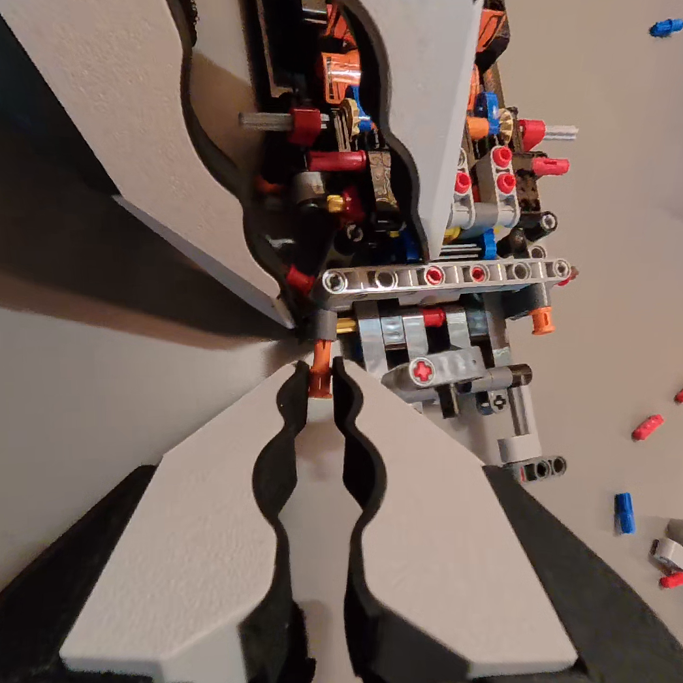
What is the true 3D distance from point x=480, y=433 to the small orange pin at pixel x=320, y=375? [cm]
7.5 cm
What is the true 3D distance from point x=578, y=436 to point x=356, y=108? [cm]
14.4 cm
What is the true 3D distance from point x=593, y=165 to point x=431, y=572? [cm]
22.2 cm
What is the true 3D distance from point x=404, y=76 to point x=188, y=2? [cm]
9.4 cm
Please report the distance between the lens and the small orange pin at pixel x=320, y=375. [cm]
14.4 cm
Point x=356, y=108 — depth? [cm]
16.3 cm
